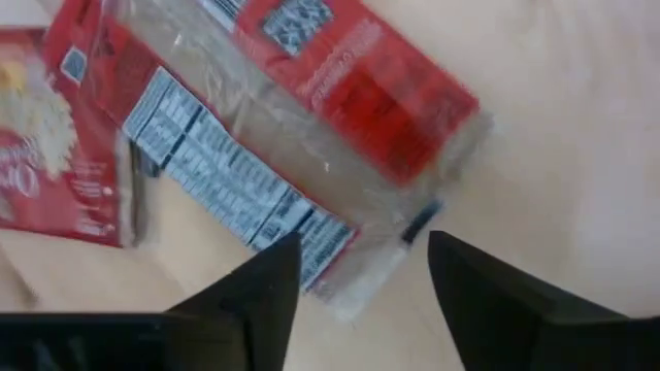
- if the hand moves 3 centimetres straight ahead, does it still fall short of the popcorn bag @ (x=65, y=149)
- yep
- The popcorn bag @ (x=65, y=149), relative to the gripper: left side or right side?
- left
